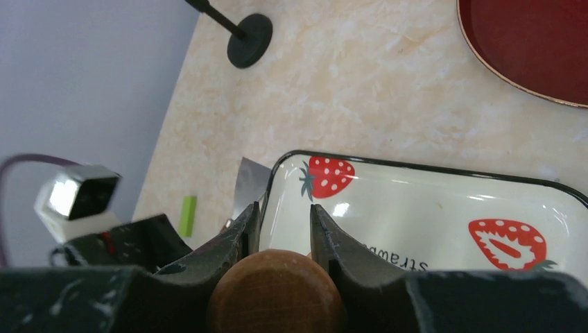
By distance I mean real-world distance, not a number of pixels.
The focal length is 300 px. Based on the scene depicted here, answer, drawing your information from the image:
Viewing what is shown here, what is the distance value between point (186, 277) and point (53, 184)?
0.854 feet

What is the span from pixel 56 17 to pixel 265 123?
48.2 cm

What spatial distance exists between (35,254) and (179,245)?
0.565m

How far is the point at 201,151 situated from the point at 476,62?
0.477m

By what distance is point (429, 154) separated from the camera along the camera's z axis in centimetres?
33.0

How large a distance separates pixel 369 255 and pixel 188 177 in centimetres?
56.6

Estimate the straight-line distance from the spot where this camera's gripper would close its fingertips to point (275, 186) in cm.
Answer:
30.3

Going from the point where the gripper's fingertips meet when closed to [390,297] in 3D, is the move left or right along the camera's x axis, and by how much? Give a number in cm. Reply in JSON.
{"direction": "right", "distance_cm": 1.7}

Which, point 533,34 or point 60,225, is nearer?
point 60,225

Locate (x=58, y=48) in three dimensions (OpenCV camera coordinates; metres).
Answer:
(-0.473, -0.241, 0.594)

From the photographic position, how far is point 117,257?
24.9 cm

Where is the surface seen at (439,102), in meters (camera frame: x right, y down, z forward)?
(0.164, -0.075, 0.336)

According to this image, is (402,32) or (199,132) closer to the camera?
(402,32)

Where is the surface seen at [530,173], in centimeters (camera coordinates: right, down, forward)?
(21.6, 0.4, 27.1)

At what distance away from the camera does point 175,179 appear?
62.8cm

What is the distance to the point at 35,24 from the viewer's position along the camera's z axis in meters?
0.563

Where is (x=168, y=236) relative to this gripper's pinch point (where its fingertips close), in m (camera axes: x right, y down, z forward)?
(-0.117, 0.045, 0.138)

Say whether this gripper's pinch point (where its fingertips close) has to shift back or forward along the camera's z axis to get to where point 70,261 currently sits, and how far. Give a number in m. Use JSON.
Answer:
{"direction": "forward", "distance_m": 0.068}

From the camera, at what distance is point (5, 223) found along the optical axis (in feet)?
1.912

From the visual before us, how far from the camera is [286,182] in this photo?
444 mm

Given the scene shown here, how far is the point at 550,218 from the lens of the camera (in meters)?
0.254

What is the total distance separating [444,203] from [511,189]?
59 millimetres

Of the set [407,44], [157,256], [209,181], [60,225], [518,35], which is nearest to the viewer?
[60,225]

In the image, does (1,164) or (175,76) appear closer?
(1,164)

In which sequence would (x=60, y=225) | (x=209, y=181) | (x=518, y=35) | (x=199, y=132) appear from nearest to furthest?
1. (x=60, y=225)
2. (x=518, y=35)
3. (x=209, y=181)
4. (x=199, y=132)

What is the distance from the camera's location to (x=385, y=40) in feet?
1.310

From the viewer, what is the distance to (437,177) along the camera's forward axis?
0.318 meters
